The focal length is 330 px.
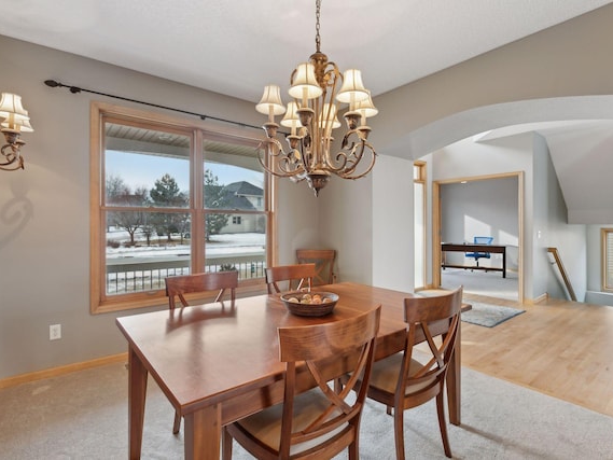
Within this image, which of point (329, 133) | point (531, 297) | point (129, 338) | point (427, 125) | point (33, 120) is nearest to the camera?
point (129, 338)

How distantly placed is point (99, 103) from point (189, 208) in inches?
46.9

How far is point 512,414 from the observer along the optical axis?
219 centimetres

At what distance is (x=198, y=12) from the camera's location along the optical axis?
2.25 metres

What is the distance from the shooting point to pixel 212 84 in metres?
3.36

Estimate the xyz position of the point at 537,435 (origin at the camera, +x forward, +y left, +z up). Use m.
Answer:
(1.97, -1.37, -1.22)

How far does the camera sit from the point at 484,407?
228 cm

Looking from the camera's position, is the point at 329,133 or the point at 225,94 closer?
the point at 329,133

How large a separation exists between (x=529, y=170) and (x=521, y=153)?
12.1 inches

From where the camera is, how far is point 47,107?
2674mm

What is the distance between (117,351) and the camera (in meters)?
3.00

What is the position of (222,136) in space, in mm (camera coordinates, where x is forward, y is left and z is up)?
(3678, 934, 1041)

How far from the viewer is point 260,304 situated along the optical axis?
209 centimetres

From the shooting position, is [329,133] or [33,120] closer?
[329,133]

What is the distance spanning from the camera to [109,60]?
2.89 m

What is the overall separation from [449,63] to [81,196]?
11.2 feet

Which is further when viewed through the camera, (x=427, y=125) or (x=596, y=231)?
(x=596, y=231)

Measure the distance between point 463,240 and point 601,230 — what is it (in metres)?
2.94

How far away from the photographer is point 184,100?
335cm

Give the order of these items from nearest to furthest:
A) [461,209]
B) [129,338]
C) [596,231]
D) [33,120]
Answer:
[129,338] < [33,120] < [596,231] < [461,209]

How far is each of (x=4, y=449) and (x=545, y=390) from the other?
3.54m

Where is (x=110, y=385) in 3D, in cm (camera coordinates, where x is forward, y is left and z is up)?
(258, 153, -121)

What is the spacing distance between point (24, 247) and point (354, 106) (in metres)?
2.71
